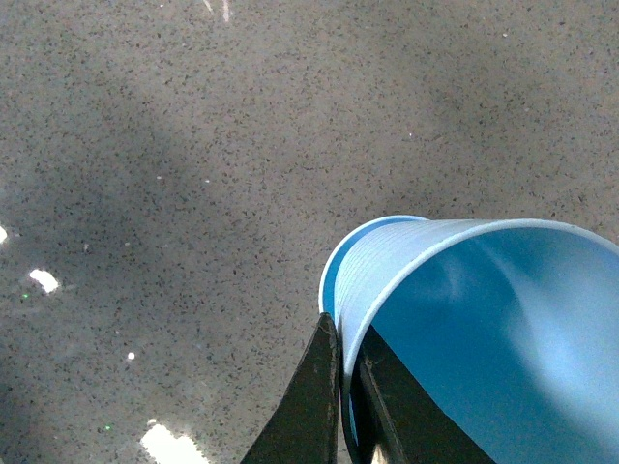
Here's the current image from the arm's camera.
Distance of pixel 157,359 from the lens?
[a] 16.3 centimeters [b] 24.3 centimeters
b
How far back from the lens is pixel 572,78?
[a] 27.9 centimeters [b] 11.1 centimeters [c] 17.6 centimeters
a
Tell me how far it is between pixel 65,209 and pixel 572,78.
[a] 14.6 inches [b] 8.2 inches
a
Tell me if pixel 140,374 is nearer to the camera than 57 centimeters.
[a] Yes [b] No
a
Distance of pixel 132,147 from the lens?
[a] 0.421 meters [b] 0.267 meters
b
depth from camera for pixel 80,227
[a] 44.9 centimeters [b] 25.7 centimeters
b
